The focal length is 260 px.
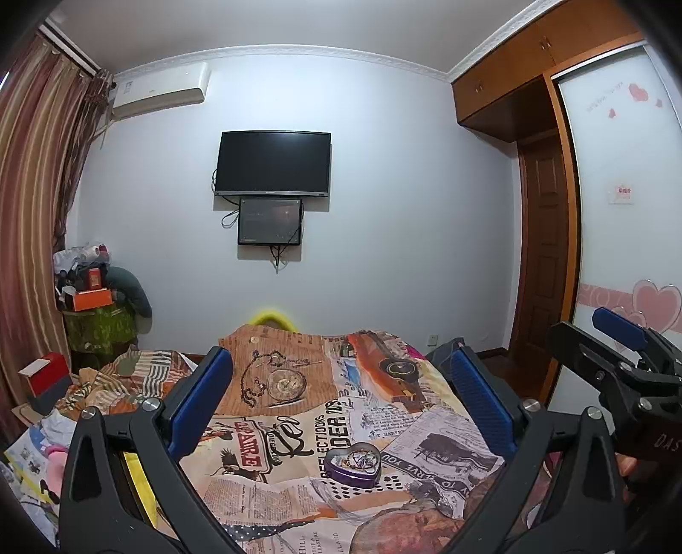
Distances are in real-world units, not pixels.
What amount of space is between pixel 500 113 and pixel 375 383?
80.46 inches

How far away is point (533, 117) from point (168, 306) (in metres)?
3.07

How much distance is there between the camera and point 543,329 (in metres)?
1.67

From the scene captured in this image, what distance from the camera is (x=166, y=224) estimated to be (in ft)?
4.87

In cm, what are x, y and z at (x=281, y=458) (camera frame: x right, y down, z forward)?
(-11.8, 35.9, 41.0)

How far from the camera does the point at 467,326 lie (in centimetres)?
204.3

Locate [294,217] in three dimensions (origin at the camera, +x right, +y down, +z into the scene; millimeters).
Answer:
(-296, -359, 1588)

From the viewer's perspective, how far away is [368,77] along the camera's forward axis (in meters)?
1.64

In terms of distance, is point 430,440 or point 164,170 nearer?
point 430,440

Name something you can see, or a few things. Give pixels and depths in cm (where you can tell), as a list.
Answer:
- red box (49, 373)
- printed bedspread (264, 481): 33.7 cm
- purple heart-shaped tin (353, 464): 36.8 cm
- wardrobe (617, 204)
- television (273, 164): 153.0 cm

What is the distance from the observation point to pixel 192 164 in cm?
147.6

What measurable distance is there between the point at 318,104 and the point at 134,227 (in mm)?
1603

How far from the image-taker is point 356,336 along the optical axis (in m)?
1.14

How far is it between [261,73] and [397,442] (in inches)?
88.75

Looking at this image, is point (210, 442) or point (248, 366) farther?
point (248, 366)

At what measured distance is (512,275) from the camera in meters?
2.08

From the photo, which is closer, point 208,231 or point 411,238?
point 208,231

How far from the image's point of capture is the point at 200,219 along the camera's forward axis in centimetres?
153.5
